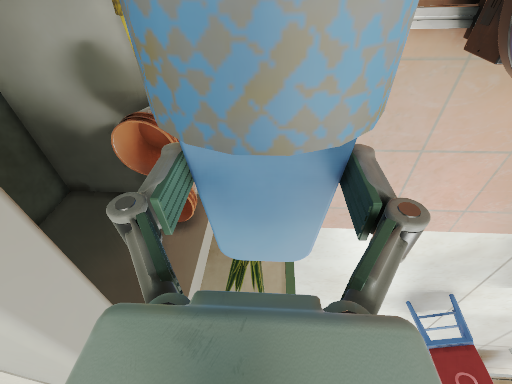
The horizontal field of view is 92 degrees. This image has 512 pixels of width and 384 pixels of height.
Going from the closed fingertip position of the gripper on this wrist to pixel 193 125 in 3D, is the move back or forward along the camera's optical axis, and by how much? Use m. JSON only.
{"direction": "back", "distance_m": 0.064}

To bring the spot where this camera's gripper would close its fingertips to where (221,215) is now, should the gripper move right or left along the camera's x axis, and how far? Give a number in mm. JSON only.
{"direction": "left", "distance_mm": 27}

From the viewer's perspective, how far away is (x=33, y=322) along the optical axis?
0.461 ft

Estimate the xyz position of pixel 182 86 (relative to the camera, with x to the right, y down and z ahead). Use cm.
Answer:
(-1.9, -2.8, 6.6)

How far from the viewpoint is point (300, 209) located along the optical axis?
146 millimetres

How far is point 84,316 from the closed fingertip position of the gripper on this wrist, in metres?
0.17

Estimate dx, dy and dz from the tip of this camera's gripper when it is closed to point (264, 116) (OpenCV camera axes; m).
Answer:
(-0.003, -0.006, -0.071)

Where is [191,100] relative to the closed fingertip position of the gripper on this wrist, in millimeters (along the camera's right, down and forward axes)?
(-23, -11, -69)

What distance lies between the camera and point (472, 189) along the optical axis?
989mm

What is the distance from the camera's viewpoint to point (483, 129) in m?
0.82

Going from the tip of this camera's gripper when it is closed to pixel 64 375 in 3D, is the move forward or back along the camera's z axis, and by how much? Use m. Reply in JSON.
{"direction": "forward", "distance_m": 0.058}

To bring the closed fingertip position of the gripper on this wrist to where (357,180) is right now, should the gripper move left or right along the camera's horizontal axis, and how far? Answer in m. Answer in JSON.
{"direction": "right", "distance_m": 0.040}

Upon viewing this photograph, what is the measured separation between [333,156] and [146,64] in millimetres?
87

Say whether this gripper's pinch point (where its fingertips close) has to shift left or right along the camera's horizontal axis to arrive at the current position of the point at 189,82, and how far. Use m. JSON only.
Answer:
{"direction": "left", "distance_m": 0.022}

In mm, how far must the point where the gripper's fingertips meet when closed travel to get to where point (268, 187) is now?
11

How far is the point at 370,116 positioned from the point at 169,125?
0.06m

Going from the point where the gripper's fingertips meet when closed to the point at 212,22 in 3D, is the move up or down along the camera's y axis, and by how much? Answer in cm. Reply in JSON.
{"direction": "up", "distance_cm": 2.4}

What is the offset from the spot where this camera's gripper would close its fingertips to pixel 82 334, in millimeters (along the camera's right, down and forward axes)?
(-129, 115, 42)

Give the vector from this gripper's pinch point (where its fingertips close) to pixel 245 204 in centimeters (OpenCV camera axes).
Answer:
(-1.1, 2.1, 1.0)

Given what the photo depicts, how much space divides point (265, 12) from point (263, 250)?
0.481 feet
